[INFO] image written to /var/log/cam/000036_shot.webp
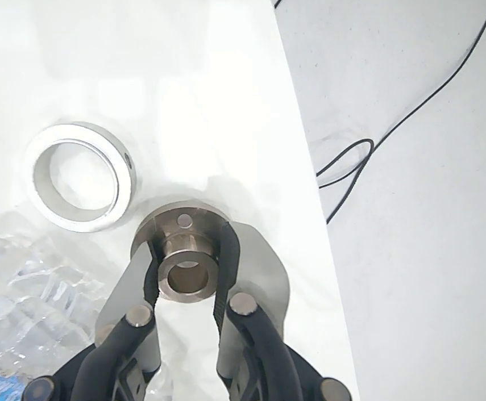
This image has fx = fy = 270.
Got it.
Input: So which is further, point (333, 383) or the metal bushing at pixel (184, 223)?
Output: The metal bushing at pixel (184, 223).
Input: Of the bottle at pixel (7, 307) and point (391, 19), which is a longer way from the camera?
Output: Point (391, 19).
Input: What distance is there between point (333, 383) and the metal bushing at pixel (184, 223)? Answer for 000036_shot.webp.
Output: Approx. 8.1 cm.
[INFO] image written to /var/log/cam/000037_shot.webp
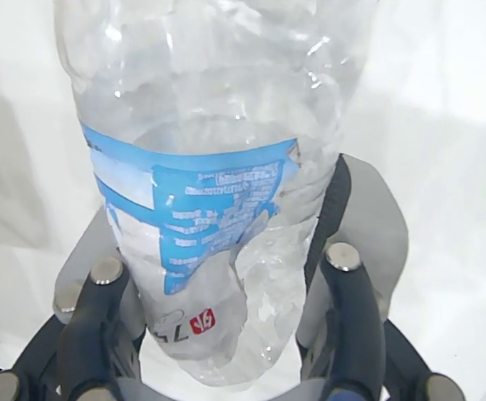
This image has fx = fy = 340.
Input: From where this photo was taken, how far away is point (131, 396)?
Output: Approx. 6.4 cm.
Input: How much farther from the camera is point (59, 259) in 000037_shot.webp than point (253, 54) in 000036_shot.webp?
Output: 10.2 cm.
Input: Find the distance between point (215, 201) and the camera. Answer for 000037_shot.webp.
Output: Approx. 7.1 cm.
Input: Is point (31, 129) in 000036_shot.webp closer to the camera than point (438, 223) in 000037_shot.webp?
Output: Yes.
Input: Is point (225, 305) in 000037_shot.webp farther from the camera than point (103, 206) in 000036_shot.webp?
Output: No.
